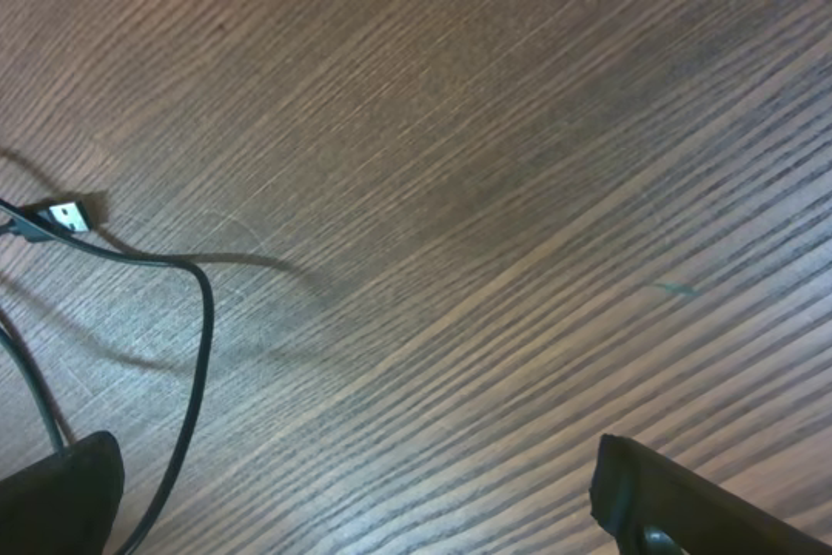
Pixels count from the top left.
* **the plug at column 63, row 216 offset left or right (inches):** 4.6 left
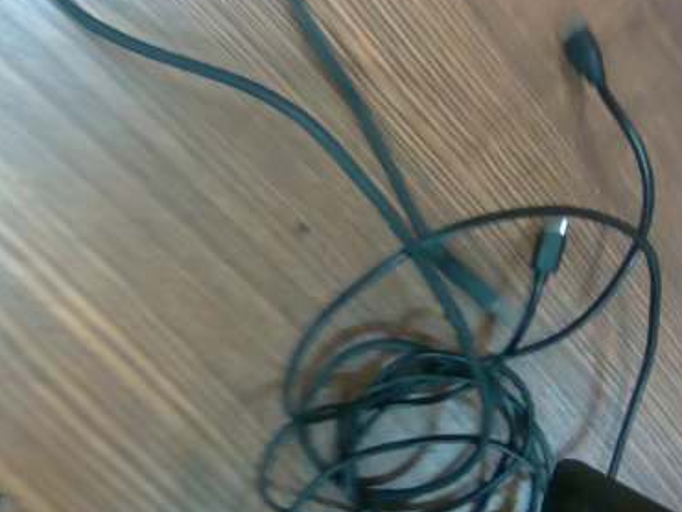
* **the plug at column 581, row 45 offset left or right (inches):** 4.8 right
